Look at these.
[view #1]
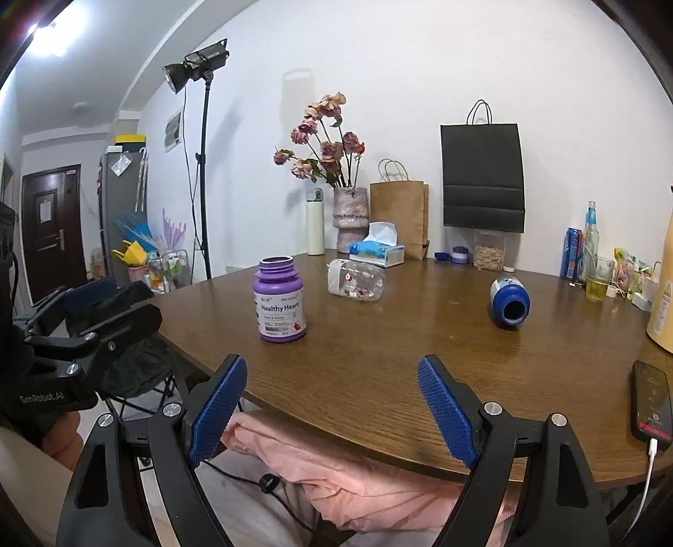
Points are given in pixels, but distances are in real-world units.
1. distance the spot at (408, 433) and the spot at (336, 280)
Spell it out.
Thirty-one centimetres
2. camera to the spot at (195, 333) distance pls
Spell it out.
Thirty-three centimetres
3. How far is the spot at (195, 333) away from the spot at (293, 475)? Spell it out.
Twenty-three centimetres
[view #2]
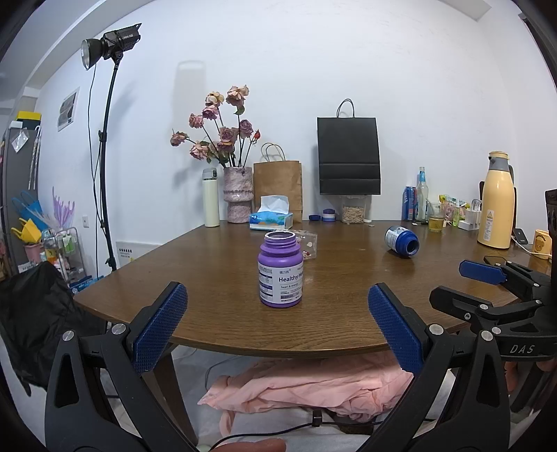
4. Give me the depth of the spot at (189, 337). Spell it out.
Twenty-one centimetres
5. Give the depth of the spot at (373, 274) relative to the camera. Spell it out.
Thirty-seven centimetres
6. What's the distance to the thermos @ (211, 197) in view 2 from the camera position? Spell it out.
Eighty-two centimetres
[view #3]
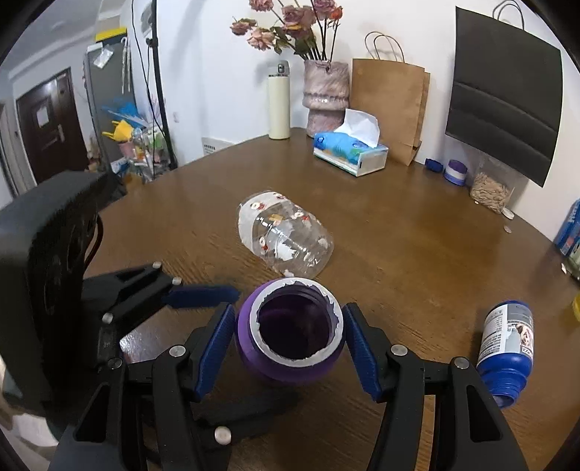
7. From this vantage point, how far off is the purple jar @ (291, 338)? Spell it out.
Fourteen centimetres
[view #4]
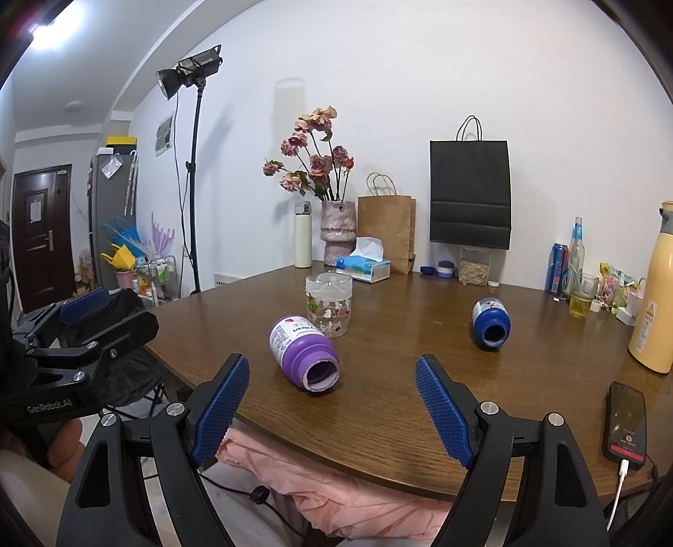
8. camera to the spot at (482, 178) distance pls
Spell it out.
Sixty centimetres
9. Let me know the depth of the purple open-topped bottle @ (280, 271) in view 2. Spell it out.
Twenty-seven centimetres
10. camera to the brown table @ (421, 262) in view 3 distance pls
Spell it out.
Twenty-six centimetres
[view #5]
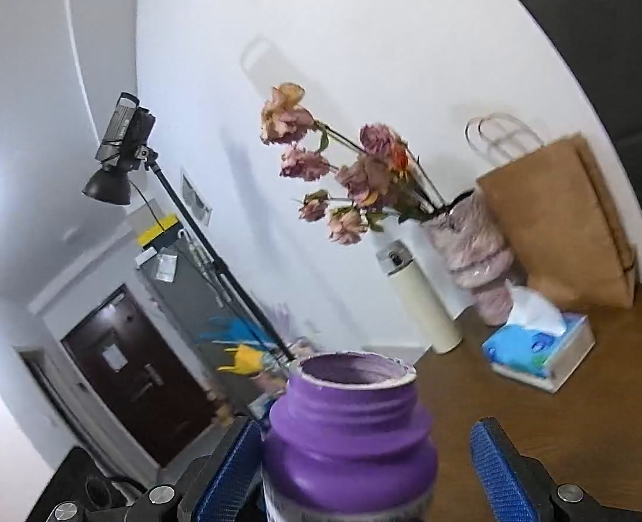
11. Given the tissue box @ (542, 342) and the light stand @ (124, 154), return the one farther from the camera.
The light stand
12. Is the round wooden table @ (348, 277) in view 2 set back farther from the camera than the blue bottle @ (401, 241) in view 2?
No
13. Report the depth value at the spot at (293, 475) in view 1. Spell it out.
Twenty-four centimetres
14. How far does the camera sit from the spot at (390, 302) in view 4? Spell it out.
Fifty-six centimetres
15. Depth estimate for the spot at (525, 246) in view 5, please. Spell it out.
Fifty-four centimetres
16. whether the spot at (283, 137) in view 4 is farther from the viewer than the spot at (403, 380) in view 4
Yes
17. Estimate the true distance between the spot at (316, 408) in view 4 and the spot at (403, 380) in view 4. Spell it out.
Eleven centimetres
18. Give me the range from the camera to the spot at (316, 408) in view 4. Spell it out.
Twenty-four centimetres
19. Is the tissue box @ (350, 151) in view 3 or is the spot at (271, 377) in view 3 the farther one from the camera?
The tissue box @ (350, 151) in view 3
